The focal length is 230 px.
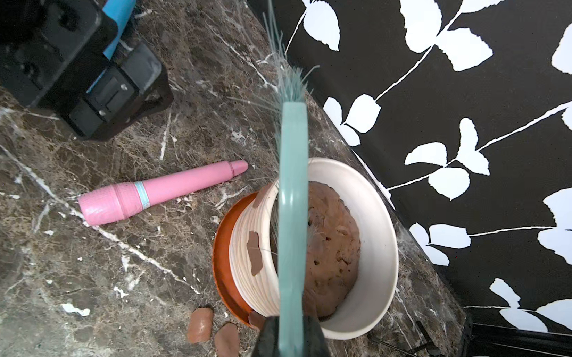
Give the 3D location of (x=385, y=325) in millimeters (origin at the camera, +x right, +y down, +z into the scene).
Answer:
(212, 294, 480)

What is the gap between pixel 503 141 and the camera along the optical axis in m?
0.425

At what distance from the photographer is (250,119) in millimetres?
486

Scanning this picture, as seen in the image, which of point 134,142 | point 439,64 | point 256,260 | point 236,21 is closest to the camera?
point 256,260

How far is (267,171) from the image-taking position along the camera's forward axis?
1.524ft

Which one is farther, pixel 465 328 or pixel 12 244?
pixel 465 328

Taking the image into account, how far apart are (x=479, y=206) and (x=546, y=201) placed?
0.100 m

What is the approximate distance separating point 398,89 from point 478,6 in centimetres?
16.1

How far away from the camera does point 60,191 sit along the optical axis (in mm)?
304

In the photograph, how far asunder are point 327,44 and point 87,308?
0.612 metres

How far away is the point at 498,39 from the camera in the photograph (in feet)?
1.217

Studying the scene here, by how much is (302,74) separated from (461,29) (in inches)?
13.47

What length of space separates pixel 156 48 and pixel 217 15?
0.578 ft

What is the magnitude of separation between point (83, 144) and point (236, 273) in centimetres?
27.5

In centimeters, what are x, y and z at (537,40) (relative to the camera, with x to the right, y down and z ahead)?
(36.5, -18.7, 34.6)

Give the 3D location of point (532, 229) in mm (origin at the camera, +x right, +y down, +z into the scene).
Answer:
(495, 96, 459)

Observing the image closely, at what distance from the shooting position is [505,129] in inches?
16.36

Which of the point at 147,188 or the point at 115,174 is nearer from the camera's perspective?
the point at 147,188

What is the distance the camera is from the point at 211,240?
1.218 feet

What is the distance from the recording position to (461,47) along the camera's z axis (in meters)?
0.404

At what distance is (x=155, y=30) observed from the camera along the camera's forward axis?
448 millimetres

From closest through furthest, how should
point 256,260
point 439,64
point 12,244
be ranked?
point 256,260 < point 12,244 < point 439,64

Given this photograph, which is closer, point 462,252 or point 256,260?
point 256,260
